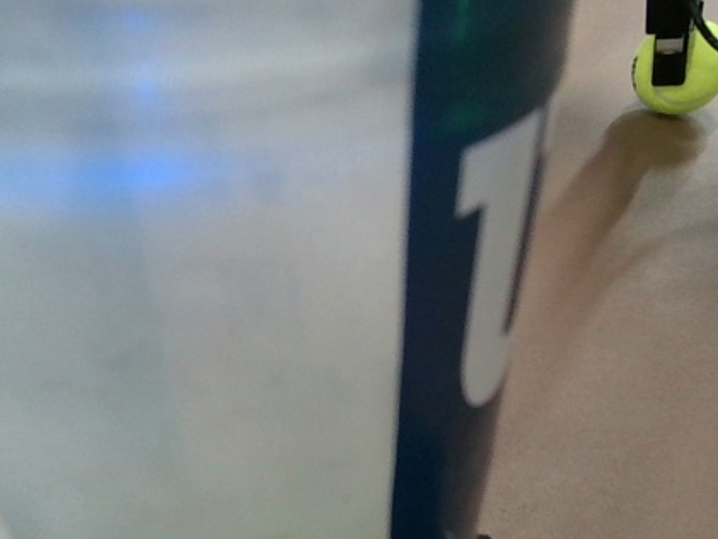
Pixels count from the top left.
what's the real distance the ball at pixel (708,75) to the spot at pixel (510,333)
29.6 centimeters
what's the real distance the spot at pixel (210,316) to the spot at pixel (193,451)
1.8 centimeters
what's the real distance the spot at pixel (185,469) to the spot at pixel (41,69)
5.1 centimeters
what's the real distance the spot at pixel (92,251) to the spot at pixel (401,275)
4.3 centimeters
